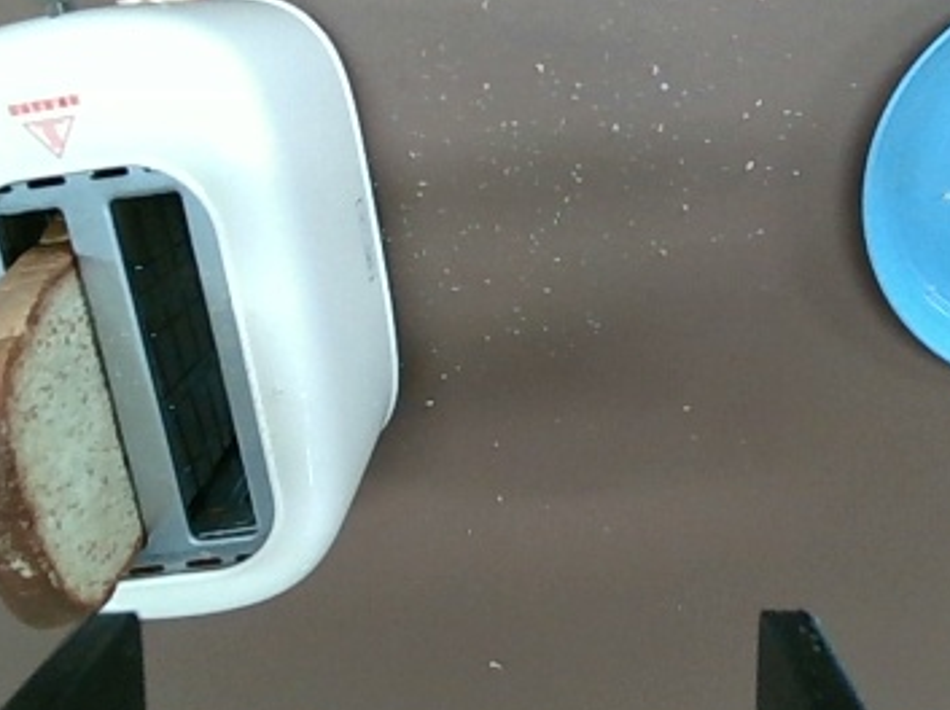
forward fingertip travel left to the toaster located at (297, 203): 202 millimeters
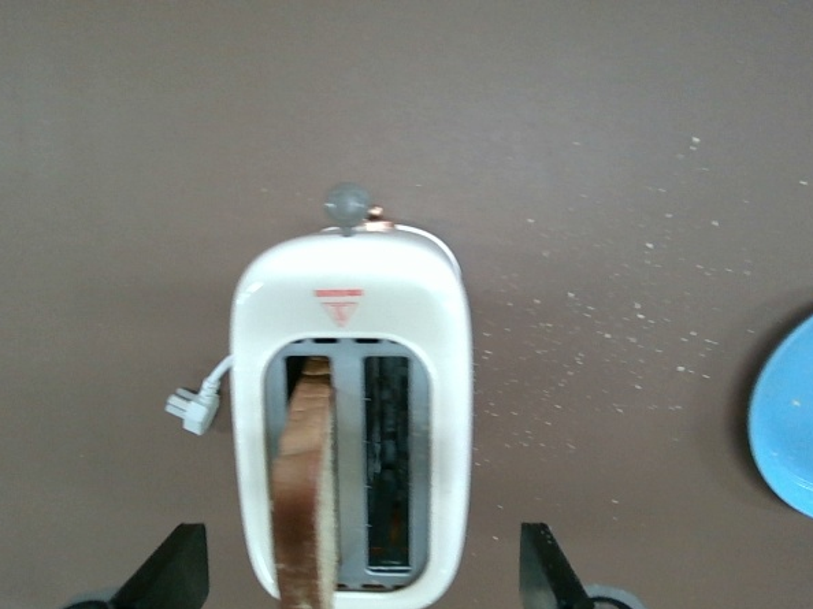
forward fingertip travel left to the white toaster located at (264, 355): 112 millimeters
